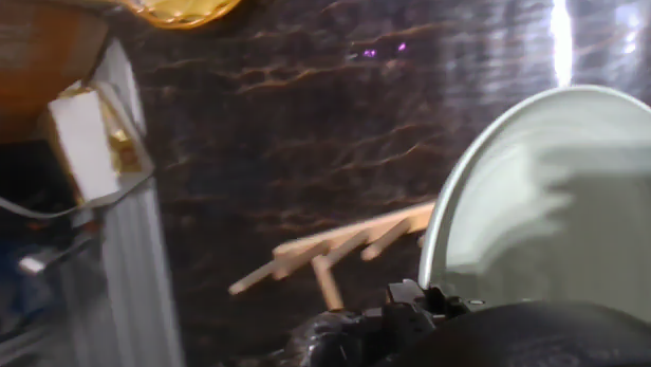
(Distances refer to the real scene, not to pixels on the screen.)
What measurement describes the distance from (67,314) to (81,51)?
15.37 inches

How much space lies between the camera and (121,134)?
0.57 metres

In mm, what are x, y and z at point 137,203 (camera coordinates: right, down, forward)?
(-254, 27, 658)

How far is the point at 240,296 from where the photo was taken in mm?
613

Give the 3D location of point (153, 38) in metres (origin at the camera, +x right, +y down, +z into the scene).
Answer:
(-0.200, -0.169, 0.567)

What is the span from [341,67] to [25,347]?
21.06 inches

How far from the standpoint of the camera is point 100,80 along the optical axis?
0.55 m

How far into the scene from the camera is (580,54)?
14.42 inches

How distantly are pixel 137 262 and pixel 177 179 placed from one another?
0.16 meters

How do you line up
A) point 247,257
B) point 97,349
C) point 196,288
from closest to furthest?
point 247,257
point 196,288
point 97,349

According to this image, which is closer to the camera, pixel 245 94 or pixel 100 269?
pixel 245 94

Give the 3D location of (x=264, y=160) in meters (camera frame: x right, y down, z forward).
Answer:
(-0.068, -0.026, 0.537)

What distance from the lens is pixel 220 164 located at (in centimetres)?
57.0

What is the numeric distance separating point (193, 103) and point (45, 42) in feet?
0.51

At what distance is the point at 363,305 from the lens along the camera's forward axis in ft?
1.72

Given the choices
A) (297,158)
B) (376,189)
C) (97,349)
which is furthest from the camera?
(97,349)

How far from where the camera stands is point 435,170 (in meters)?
0.45

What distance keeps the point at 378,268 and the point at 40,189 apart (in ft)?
1.27

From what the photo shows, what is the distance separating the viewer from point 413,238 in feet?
1.56

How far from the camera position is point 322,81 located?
18.83 inches

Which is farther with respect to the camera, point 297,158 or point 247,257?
point 247,257

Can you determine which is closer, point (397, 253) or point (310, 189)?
point (397, 253)

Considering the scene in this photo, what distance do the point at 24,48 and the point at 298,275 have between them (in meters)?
0.37
